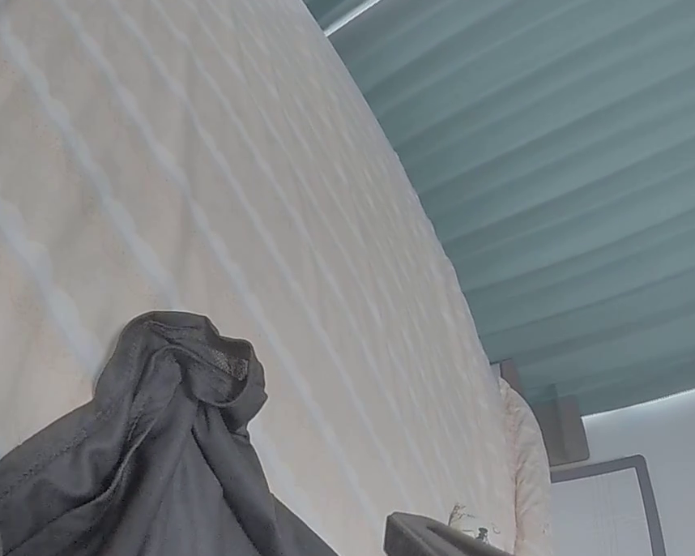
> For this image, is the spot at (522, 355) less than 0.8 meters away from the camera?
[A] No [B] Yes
[A]
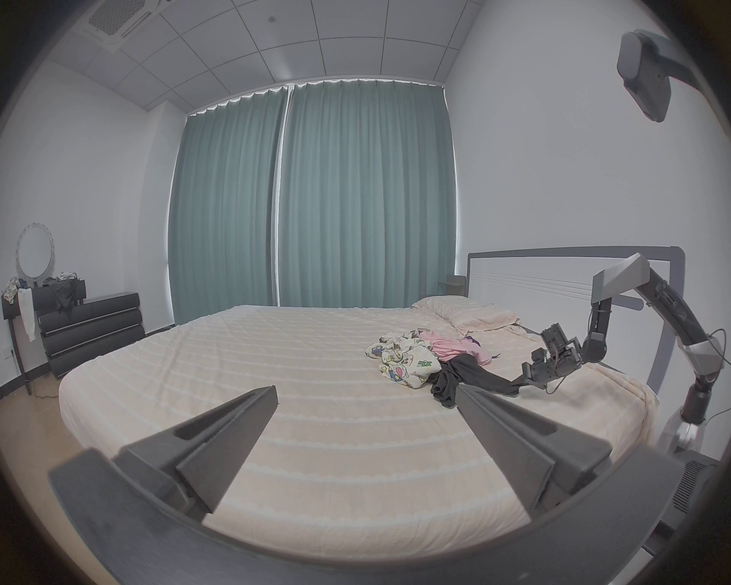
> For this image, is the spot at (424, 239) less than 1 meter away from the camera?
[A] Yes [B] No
[B]
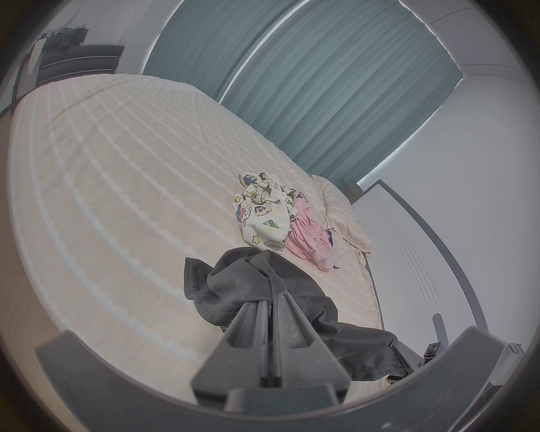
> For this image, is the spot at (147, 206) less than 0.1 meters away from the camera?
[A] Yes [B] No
[B]
